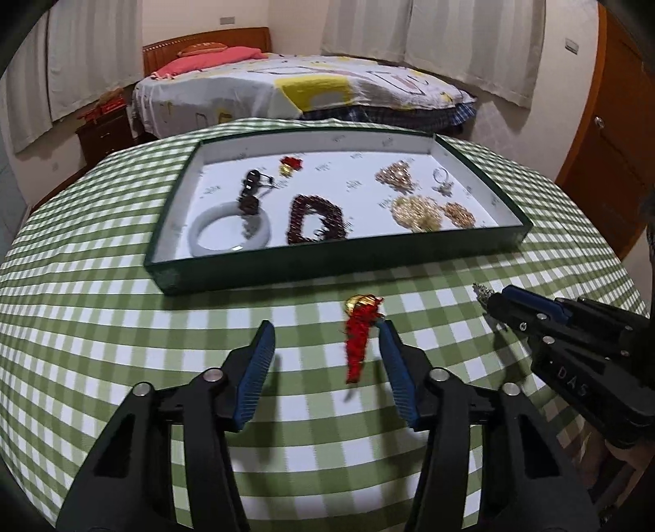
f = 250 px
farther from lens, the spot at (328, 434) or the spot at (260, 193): spot at (260, 193)
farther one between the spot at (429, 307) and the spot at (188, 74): spot at (188, 74)
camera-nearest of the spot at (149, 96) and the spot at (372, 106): spot at (372, 106)
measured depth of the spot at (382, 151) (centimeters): 32.2
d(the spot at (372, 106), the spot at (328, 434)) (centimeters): 77.2
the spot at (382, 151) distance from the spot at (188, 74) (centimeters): 166.1
